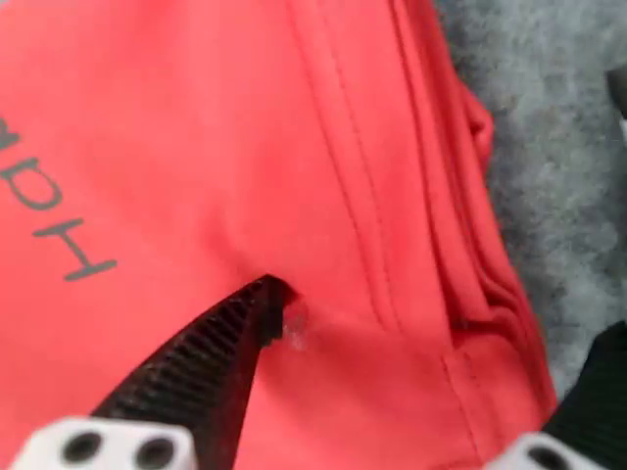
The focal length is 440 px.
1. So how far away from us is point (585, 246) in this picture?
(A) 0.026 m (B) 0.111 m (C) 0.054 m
B
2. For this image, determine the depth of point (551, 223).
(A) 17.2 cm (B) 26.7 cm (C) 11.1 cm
C
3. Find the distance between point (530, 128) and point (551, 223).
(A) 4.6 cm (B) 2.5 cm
B
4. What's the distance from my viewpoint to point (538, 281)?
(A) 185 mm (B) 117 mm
B
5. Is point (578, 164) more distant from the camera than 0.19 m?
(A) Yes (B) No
B
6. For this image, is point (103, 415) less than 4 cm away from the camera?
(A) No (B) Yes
A
